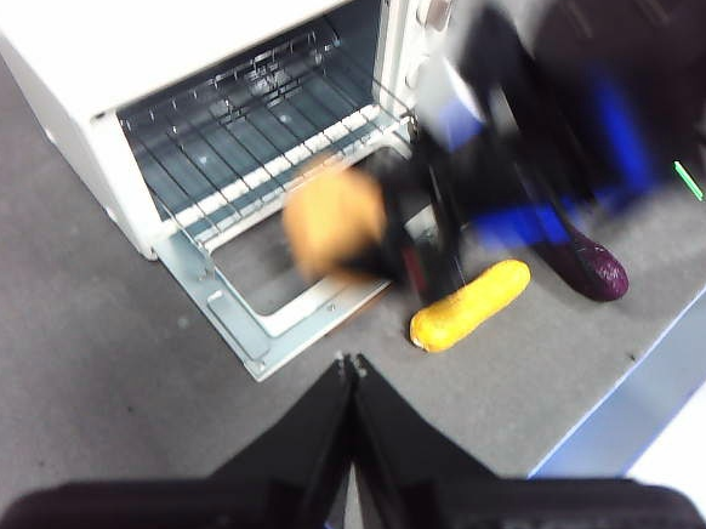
- farther target (the spot at pixel (312, 314), the spot at pixel (687, 222)): spot at pixel (687, 222)
- camera-to-spot at pixel (604, 380) distance (inches): 19.3
- the spot at pixel (601, 396) camera range (inches): 19.0
- the spot at pixel (531, 393) observed depth (inches): 18.9
- the spot at pixel (72, 330) depth estimate (inches): 19.4
